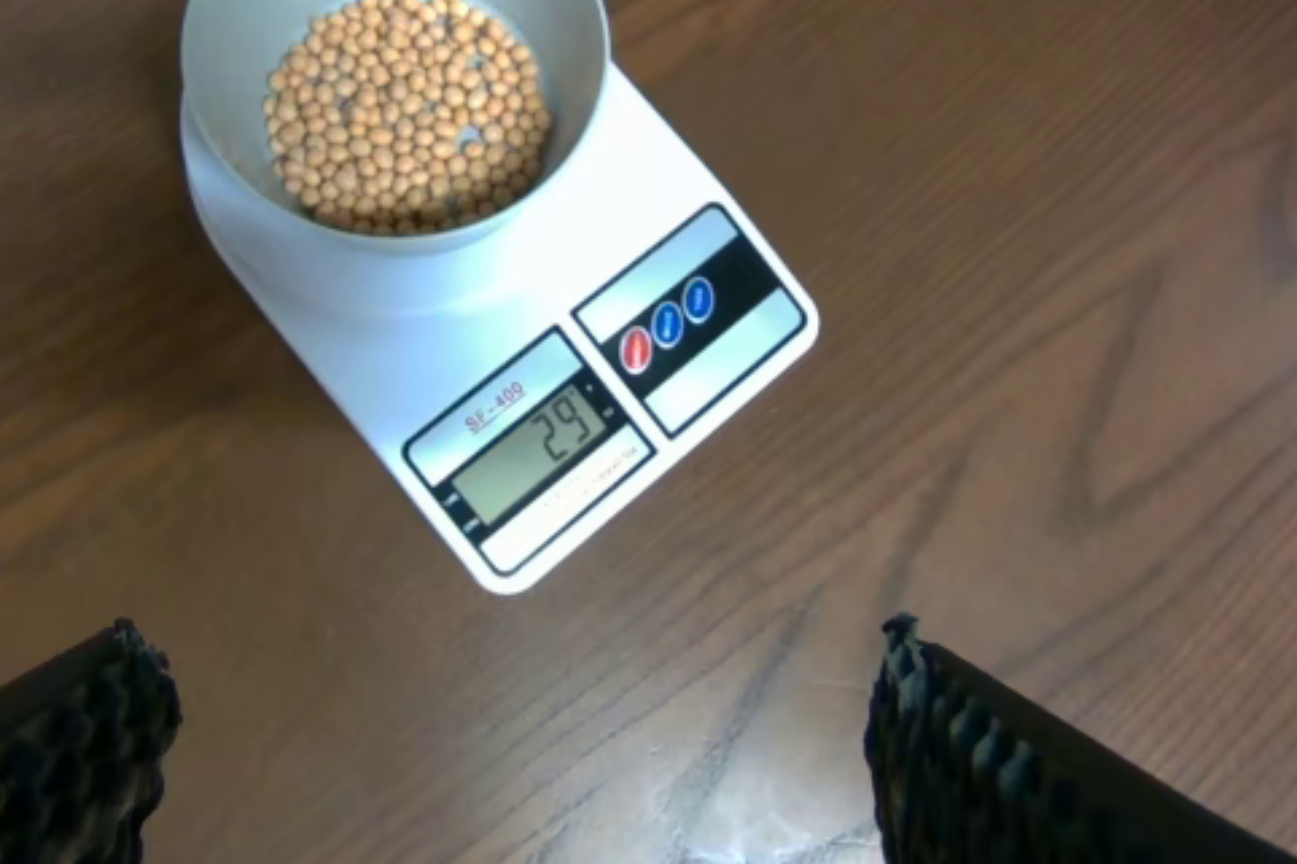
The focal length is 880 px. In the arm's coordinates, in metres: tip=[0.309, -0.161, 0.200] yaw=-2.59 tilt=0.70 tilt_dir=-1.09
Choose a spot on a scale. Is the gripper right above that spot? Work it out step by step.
Scale: pixel (536, 348)
Spot straight below the gripper: (485, 624)
Error right in the picture: about 0.015 m
Error up in the picture: about 0.091 m
Picture right, in the arm's axes = (cos(yaw), sin(yaw)) = (cos(-2.59), sin(-2.59)) = (-0.852, -0.524)
Picture up, in the arm's axes = (-sin(yaw), cos(yaw)) = (0.524, -0.852)
Move = error right * picture right + error up * picture up = 0.015 * (-0.852, -0.524) + 0.091 * (0.524, -0.852) = (0.035, -0.085) m
Target = tip + move = (0.309, -0.161) + (0.035, -0.085) = (0.344, -0.246) m
Length of the move = sqrt(0.035^2 + (-0.085)^2) = 0.092 m
Lined up (within 0.02 m)? 0.092 >= 0.02, so no
